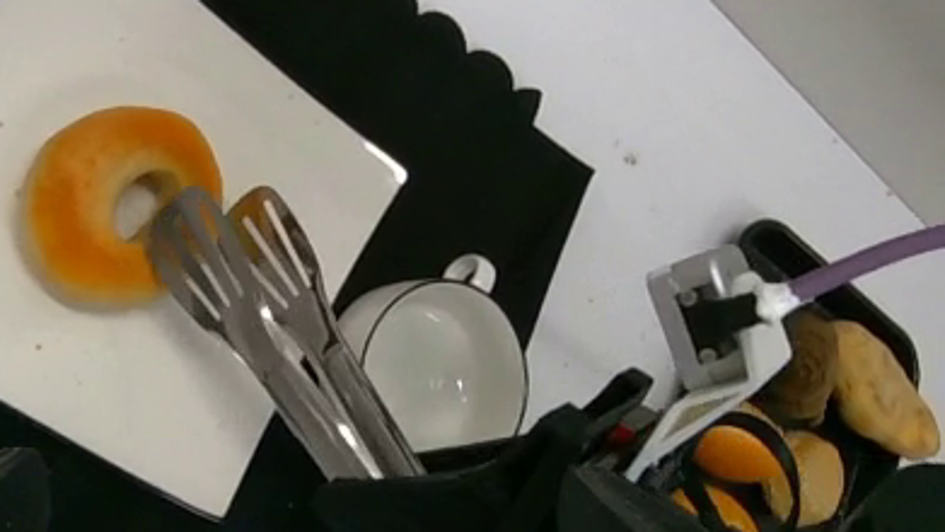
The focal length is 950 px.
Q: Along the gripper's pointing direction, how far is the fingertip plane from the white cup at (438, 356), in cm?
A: About 25 cm
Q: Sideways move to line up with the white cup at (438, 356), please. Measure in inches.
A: Right by 2 in
